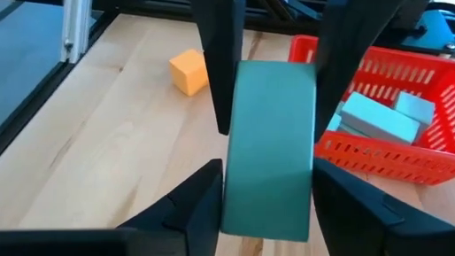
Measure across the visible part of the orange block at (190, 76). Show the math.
Actual size ≈ 4.4 cm
Edge pixels: (184, 51), (194, 94)
Apparent size = √((194 − 184)² + (94 − 51)²) = 44 px
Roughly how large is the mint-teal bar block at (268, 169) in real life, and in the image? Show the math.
Actual size ≈ 5.7 cm
Edge pixels: (264, 237), (276, 62)
Apparent size = √((276 − 264)² + (237 − 62)²) = 175 px
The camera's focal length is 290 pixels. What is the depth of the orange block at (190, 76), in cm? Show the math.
Distance = focal length × actual size ÷ apparent size = 290 × 4.4 ÷ 44 = 29.0 cm
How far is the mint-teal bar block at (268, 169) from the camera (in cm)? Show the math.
Distance = focal length × actual size ÷ apparent size = 290 × 5.7 ÷ 175 = 9.4 cm
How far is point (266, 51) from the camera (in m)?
0.347
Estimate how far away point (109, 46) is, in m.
0.341
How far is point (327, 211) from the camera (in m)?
0.088
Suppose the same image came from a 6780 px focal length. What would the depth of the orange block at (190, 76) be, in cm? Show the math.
Distance = focal length × actual size ÷ apparent size = 6780 × 4.4 ÷ 44 = 678.0 cm
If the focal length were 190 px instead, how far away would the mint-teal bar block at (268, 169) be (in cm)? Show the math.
Distance = focal length × actual size ÷ apparent size = 190 × 5.7 ÷ 175 = 6.2 cm
